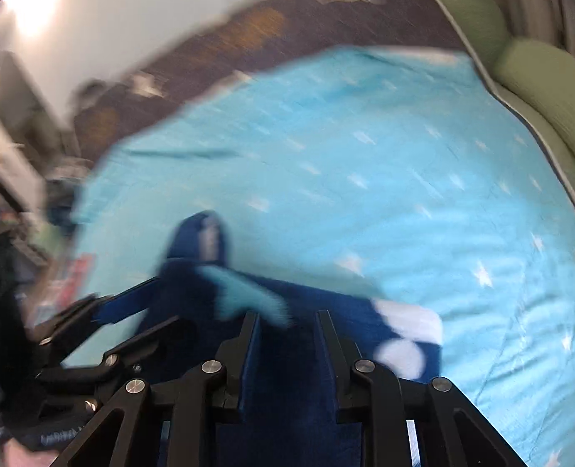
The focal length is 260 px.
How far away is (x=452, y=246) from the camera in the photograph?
0.21 metres

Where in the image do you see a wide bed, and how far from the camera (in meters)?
(370,194), 0.276 meters

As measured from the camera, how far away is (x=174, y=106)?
2.704ft

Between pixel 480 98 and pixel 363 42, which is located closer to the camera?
pixel 480 98

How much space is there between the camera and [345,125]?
1.327ft

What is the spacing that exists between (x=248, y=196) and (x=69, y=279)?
0.56 m

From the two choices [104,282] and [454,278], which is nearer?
[454,278]

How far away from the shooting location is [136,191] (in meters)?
0.69

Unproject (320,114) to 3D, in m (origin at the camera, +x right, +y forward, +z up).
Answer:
(0.080, 0.572, 0.288)

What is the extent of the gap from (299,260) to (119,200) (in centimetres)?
75.9

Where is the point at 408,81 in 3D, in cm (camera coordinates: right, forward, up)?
(30.7, 52.2, 39.7)

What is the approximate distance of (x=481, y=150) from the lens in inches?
11.62

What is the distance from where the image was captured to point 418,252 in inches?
8.33

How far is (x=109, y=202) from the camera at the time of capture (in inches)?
30.49

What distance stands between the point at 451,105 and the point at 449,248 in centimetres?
39.6

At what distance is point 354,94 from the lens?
1.836ft

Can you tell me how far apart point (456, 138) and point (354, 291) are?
31.7 centimetres

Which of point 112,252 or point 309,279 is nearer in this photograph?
point 309,279
